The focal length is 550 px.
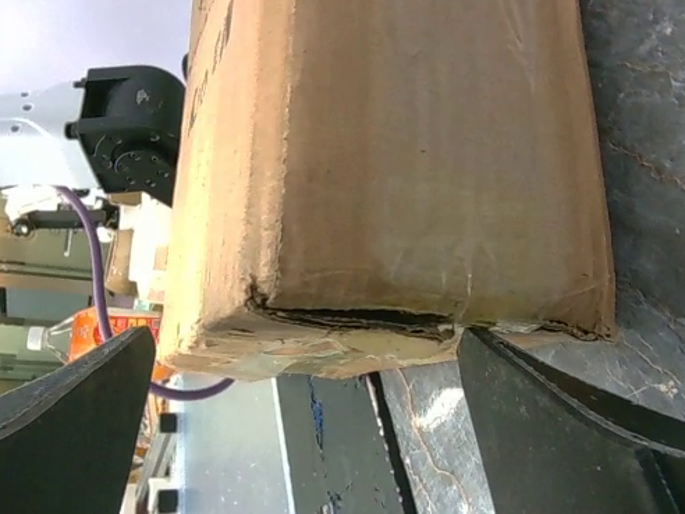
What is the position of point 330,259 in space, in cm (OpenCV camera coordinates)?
(-0.3, 0.1, 11.4)

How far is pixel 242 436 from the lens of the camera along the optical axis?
455mm

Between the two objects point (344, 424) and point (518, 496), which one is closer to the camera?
point (518, 496)

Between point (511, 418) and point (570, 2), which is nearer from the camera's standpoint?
point (511, 418)

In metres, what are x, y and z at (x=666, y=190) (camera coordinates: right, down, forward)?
(0.084, -0.017, 0.146)

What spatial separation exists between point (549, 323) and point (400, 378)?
4.97 inches

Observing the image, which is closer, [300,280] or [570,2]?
[300,280]

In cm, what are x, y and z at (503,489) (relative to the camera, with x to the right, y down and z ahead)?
(3.5, 5.1, 11.9)

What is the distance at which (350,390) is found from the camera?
29.1 centimetres

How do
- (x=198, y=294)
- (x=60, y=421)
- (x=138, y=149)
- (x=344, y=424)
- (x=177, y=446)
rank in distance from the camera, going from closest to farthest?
(x=60, y=421) → (x=198, y=294) → (x=344, y=424) → (x=138, y=149) → (x=177, y=446)

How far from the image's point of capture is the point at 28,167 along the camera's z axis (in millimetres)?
364

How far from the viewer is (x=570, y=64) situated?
15.2 cm

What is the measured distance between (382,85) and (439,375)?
13.4cm

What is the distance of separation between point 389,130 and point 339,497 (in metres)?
0.221

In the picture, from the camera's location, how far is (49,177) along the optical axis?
37.3 centimetres

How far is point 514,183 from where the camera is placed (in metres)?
0.135

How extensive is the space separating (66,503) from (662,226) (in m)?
0.152

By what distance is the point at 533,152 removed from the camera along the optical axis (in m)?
0.139

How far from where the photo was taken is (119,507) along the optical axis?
0.391 ft

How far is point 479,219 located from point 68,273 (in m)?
5.263

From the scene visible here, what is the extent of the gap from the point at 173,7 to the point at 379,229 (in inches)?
24.56

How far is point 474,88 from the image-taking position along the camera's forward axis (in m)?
0.138

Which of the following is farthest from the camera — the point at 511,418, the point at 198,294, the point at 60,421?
the point at 198,294
